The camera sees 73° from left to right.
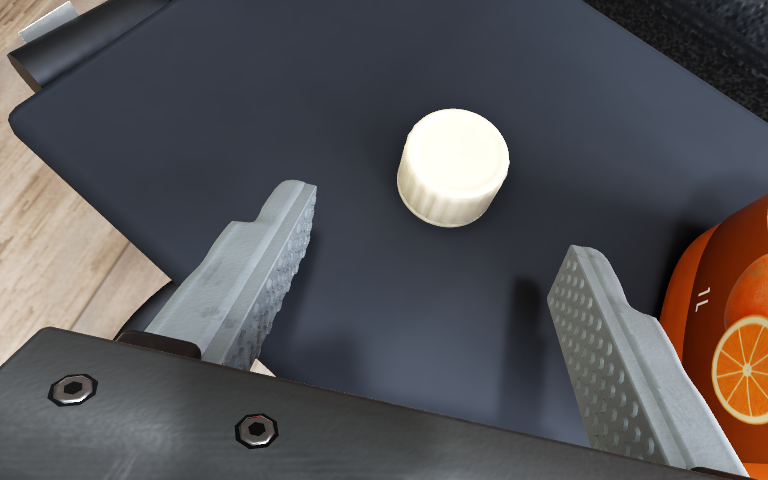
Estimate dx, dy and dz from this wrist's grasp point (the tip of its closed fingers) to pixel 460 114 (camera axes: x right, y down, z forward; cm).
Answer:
(1.3, -4.8, 4.2)

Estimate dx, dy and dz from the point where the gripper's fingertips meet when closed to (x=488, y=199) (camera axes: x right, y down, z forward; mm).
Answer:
(23, -16, 38)

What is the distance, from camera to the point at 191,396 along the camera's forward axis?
0.060m

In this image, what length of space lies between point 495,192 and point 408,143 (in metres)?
0.036

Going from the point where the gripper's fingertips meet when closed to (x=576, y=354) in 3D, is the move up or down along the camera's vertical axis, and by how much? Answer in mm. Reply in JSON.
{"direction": "down", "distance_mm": 27}

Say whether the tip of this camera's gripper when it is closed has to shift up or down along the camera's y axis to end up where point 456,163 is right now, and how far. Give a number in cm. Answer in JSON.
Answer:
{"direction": "up", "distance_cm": 2.8}

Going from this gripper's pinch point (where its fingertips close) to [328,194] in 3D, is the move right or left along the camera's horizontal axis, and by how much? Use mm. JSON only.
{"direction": "left", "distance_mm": 37}

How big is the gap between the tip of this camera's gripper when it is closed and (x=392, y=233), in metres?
0.050

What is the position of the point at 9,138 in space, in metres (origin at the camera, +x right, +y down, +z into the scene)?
(-0.576, -0.156, 0.802)

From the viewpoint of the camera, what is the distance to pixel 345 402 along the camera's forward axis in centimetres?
6.4

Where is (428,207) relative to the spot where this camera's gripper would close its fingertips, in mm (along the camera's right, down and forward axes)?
(1, -13, 41)

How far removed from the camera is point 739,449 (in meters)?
0.144

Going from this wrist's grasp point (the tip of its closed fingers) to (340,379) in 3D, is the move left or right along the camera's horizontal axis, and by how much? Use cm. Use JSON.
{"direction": "left", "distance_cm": 3.0}

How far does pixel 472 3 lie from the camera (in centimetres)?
24.8

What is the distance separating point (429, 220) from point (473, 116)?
4.2 centimetres

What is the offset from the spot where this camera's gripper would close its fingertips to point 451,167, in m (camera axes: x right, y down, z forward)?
(0.009, -0.027, 0.034)

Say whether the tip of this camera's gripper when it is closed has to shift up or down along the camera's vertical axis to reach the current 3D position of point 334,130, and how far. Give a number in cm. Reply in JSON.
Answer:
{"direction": "up", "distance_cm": 4.6}

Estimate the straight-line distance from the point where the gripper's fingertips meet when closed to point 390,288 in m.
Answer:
0.045

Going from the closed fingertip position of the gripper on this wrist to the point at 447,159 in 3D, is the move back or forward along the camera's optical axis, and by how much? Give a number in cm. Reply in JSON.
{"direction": "forward", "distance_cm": 3.5}

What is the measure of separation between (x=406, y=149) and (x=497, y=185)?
3.5 centimetres
